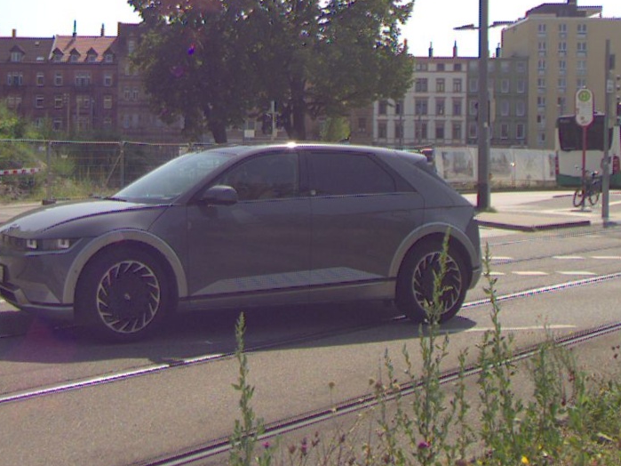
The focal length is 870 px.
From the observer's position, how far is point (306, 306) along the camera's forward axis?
851 centimetres

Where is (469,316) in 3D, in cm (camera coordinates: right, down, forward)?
(139, 70, 841)

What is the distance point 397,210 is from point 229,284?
176 centimetres

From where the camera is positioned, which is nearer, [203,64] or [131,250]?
[131,250]

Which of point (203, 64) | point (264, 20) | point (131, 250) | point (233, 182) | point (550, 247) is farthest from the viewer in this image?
point (203, 64)

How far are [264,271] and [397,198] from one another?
1495 millimetres

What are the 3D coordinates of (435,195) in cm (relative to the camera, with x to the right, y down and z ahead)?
(112, -34, 840)

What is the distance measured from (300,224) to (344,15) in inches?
1805

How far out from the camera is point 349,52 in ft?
174

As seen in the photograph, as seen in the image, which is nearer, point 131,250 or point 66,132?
point 131,250

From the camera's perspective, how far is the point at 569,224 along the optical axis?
19260 millimetres

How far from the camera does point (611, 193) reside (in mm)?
30236

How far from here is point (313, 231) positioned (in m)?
7.70

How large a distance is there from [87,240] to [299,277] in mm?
1838

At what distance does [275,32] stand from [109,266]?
5564 centimetres

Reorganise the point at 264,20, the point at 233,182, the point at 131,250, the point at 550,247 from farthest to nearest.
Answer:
the point at 264,20 > the point at 550,247 > the point at 233,182 > the point at 131,250

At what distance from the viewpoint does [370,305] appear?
8.72 meters

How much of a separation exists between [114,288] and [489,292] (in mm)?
3803

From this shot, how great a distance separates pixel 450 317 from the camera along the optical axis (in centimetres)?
828

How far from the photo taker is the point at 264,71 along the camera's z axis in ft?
175

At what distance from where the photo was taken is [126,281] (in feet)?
22.4

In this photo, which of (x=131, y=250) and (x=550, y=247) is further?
(x=550, y=247)

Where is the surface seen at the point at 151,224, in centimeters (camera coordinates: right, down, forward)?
(-128, -5, 695)
